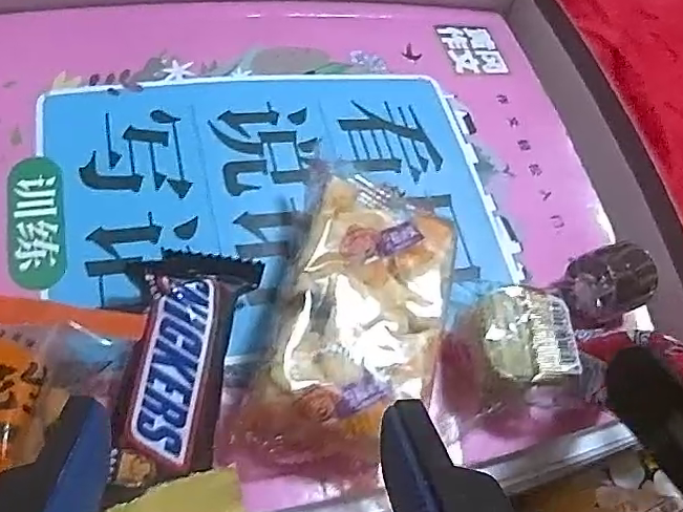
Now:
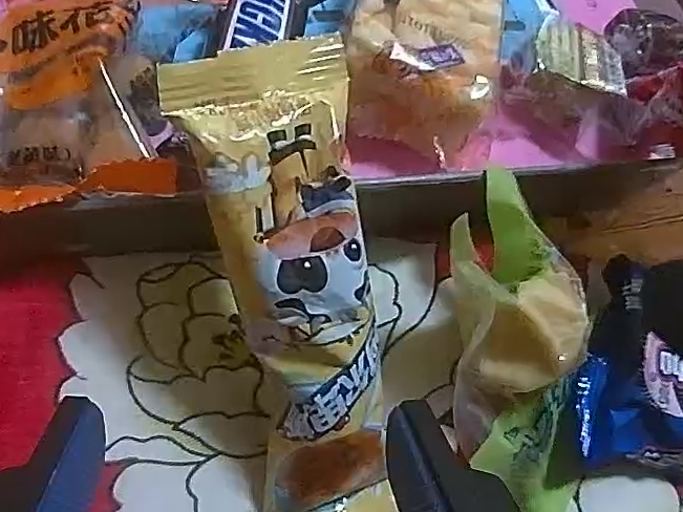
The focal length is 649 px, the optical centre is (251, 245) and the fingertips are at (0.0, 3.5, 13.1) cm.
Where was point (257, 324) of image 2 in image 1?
out of view
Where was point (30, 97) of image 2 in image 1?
out of view
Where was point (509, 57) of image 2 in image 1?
[456, 319]
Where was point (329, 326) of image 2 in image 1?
out of view
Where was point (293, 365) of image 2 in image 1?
out of view
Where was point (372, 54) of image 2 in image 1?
[292, 398]
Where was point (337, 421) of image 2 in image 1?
out of view
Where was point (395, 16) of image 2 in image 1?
[323, 337]
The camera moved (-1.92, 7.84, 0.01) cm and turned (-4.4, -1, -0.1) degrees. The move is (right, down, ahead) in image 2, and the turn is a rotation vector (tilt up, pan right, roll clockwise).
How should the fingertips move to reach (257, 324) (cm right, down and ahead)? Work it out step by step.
In image 1: out of view, so can't triangulate
Depth ≈ 12.7 cm
Right of the camera = (x − centre x) × depth ÷ focal length = (257 − 251) × 12.7 ÷ 649 = 0.1 cm
Down from the camera = (y − centre y) × depth ÷ focal length = (324 − 245) × 12.7 ÷ 649 = 1.5 cm
From the fingertips = (right, down, depth) − fingertips = (0.1, 1.5, 12.7) − (0.0, 3.5, 13.1) = (0.1, -2.0, -0.4) cm
Between the fingers? no
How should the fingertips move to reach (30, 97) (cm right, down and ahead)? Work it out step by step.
In image 1: out of view, so can't triangulate
Depth ≈ 13.9 cm
Right of the camera ≈ -5.0 cm
Down from the camera ≈ -3.4 cm
From the fingertips = (right, down, depth) − fingertips = (-5.0, -3.4, 13.9) − (0.0, 3.5, 13.1) = (-5.0, -6.9, 0.8) cm
Between the fingers? no
